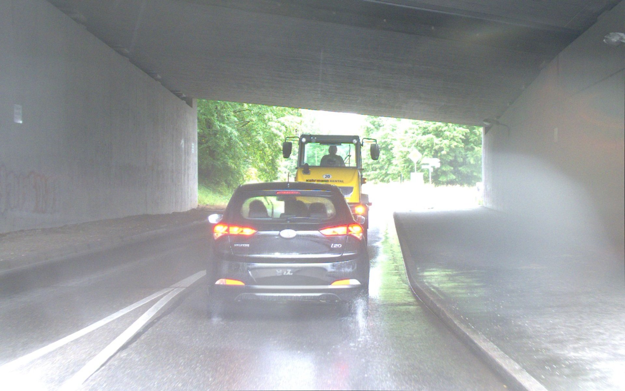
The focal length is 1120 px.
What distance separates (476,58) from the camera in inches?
1504

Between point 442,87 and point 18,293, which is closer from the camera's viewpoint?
point 18,293

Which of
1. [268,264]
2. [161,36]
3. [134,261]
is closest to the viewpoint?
[268,264]

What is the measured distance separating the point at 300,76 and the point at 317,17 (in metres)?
11.3

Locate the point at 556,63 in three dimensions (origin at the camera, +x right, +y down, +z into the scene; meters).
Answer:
(8.48, -4.37, 38.48)

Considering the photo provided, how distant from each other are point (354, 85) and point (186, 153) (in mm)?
7552

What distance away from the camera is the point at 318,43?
36.2 metres

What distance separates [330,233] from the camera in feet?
36.2

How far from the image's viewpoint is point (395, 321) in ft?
35.9

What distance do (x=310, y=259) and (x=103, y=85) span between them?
76.5 feet

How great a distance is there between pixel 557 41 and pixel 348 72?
28.9 feet

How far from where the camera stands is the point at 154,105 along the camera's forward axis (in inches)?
1586

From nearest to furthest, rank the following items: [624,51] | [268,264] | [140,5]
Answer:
[268,264]
[624,51]
[140,5]

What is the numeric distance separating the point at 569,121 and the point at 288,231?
24.4 m

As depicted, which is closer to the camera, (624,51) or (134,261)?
(134,261)

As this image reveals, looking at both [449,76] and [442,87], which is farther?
[442,87]

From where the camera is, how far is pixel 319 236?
11047mm

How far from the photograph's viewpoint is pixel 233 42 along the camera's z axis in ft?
120

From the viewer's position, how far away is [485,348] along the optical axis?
31.4 ft

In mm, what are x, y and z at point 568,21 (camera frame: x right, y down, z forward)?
(7182, -4694, 31030)

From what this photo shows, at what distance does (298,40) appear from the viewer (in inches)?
1413

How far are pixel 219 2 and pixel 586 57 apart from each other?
33.9 feet

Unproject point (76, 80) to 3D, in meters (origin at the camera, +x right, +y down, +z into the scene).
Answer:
(-6.37, -3.00, 30.37)
